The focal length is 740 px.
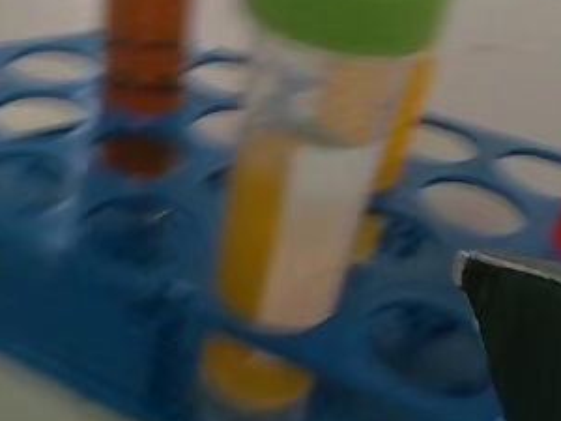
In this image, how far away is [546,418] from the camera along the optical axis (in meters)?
0.09

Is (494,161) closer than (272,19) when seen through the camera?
No

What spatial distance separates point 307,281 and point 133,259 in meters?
0.04

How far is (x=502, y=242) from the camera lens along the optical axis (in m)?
0.20

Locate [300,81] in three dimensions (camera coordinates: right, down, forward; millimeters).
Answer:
(3, -22, 126)

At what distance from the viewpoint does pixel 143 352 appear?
0.17 meters

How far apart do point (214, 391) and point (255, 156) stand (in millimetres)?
63

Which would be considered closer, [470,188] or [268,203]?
[268,203]

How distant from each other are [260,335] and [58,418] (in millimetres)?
65

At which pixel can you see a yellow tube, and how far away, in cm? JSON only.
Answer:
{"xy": [328, 201], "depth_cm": 13.9}

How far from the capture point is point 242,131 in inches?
5.56

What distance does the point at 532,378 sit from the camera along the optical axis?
91 mm

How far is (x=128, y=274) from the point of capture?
16.7 cm

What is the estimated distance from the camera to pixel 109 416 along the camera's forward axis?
0.19 m

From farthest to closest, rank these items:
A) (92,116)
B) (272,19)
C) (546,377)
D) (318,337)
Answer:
1. (92,116)
2. (318,337)
3. (272,19)
4. (546,377)

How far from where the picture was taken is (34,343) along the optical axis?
0.18 m

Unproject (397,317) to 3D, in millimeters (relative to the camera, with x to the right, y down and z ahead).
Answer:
(26, 24, 175)
